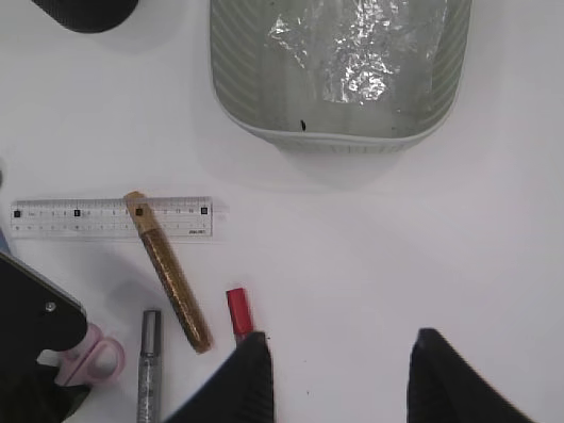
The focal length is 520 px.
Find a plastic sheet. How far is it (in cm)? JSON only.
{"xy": [346, 48], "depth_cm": 39.0}
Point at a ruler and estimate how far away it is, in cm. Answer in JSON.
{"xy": [106, 216], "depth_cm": 39.9}
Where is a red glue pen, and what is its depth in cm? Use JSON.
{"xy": [239, 311], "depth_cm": 38.2}
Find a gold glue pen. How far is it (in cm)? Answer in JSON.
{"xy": [171, 273], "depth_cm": 38.4}
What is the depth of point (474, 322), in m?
0.386
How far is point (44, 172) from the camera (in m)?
0.407
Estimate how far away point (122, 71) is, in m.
0.410
